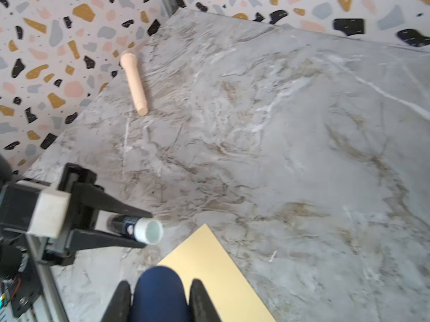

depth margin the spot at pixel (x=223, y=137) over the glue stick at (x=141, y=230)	250 millimeters
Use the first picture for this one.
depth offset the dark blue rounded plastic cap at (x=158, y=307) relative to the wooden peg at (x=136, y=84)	-526 millimeters
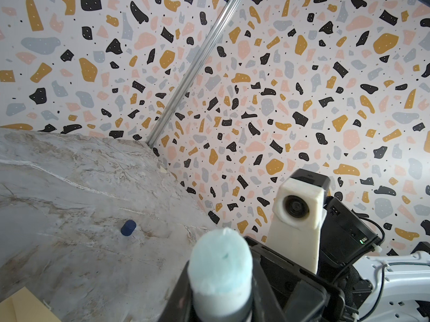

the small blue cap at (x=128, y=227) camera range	418 millimeters
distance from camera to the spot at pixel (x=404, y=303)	281 millimeters
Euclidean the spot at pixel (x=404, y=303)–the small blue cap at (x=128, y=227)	548 millimeters
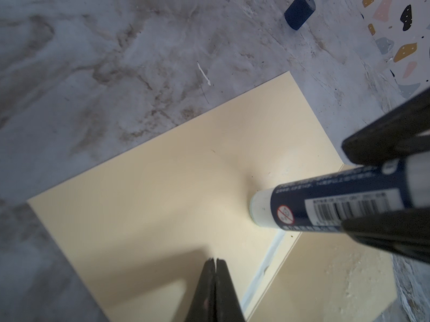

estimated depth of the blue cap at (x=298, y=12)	217 millimeters
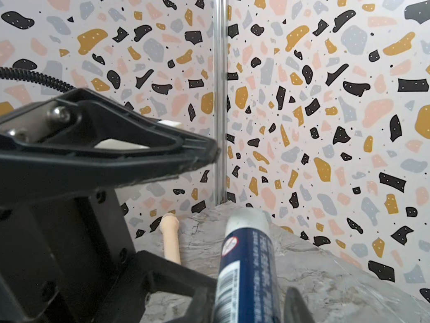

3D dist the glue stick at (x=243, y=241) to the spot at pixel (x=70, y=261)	87 millimeters
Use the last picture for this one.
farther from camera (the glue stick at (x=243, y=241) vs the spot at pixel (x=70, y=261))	the spot at pixel (x=70, y=261)
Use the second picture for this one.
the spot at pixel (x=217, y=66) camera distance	743 millimeters
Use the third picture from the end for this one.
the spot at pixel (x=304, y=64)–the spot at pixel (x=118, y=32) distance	584 millimeters
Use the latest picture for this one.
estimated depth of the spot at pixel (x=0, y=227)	112 millimeters
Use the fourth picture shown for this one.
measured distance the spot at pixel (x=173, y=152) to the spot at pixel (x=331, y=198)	642 millimeters
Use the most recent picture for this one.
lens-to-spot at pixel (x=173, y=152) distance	104 millimeters
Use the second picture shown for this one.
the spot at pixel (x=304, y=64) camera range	633 millimeters
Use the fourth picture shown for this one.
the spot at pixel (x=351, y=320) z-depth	482 millimeters
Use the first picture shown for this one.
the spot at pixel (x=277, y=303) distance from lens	349 millimeters
